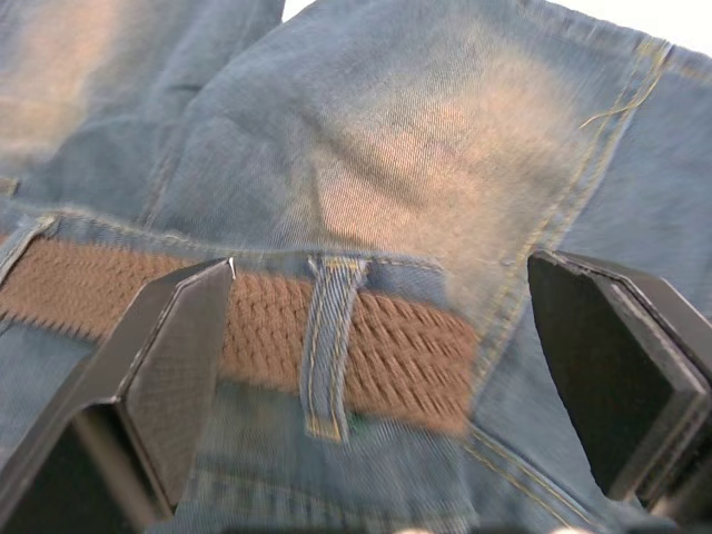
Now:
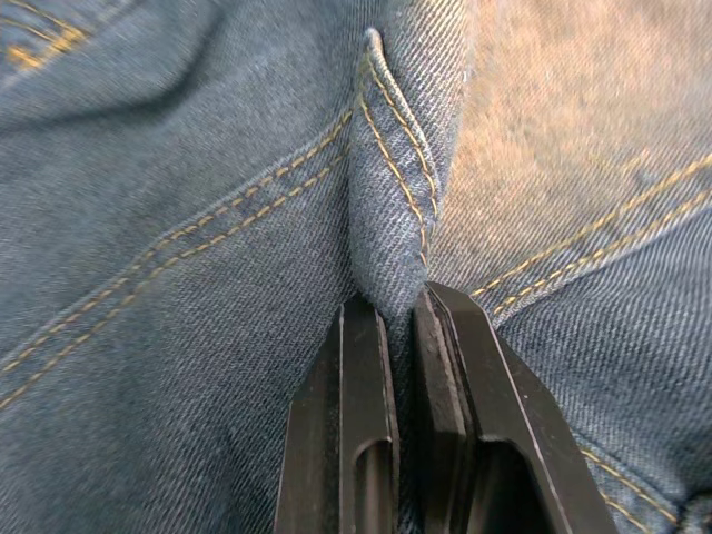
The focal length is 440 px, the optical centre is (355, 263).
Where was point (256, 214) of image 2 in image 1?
out of view
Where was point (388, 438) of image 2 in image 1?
on the gripper
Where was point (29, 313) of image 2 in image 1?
out of view
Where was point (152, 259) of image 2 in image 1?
out of view
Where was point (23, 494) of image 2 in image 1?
out of view
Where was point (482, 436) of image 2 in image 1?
on the gripper
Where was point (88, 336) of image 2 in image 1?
out of view
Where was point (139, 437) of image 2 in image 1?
out of view
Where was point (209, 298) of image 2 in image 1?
out of view
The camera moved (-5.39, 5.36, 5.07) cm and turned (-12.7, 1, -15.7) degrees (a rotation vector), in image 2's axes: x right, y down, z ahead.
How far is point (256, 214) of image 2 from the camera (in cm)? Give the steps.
In image 1: out of view, so can't triangulate
Depth by eye ≈ 10.5 cm
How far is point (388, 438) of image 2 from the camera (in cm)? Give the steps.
In image 1: it moves with the camera, so can't triangulate
Depth by eye ≈ 5.7 cm
